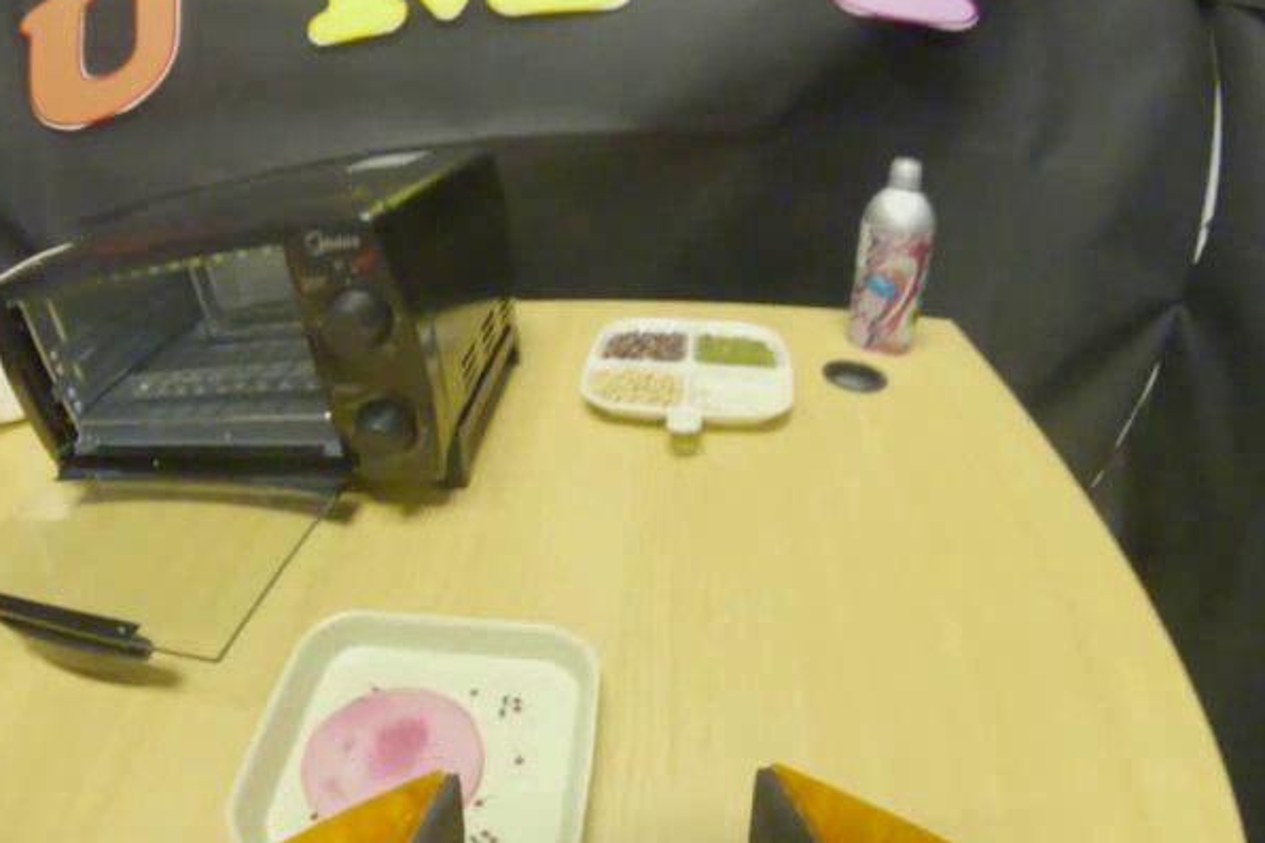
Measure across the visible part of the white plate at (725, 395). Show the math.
True size ≈ 15.7 cm
Edges: (581, 375), (791, 375)
Apparent size = 791 − 581 = 210 px
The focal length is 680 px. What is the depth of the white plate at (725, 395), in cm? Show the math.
Depth = focal length × true size / apparent size = 680 × 15.7 / 210 = 50.8 cm
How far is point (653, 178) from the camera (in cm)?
61.7
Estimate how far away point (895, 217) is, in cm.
45.3
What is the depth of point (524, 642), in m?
0.31
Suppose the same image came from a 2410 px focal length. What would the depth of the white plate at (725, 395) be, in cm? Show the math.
Depth = focal length × true size / apparent size = 2410 × 15.7 / 210 = 180.2 cm
